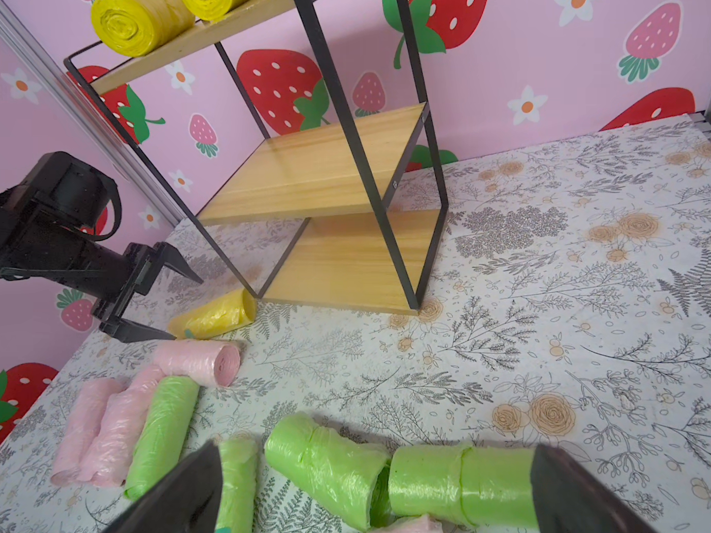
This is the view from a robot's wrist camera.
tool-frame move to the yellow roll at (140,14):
8.3 inches left, 5.7 inches up, 12.2 inches forward.
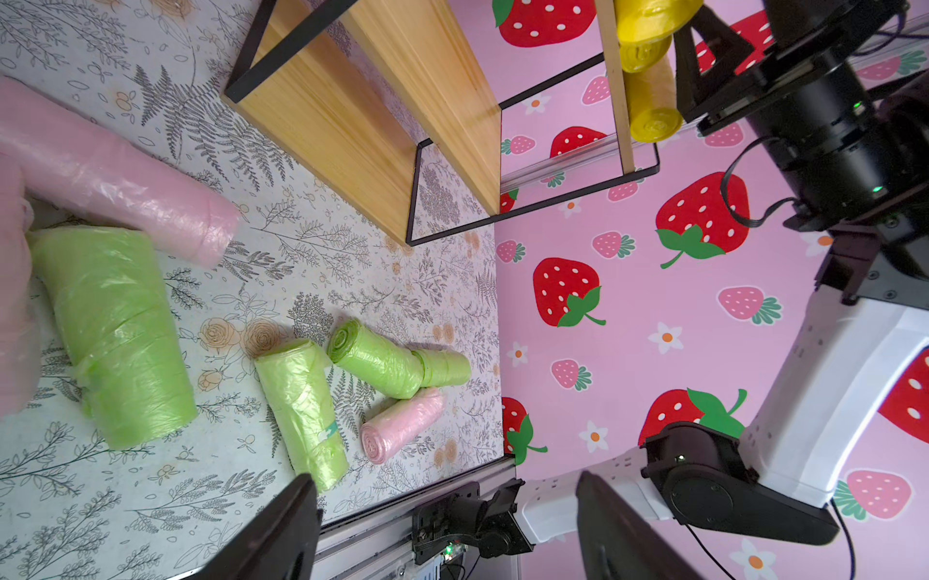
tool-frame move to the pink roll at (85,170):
9.1 inches left, 2.6 inches up, 6.2 inches forward.
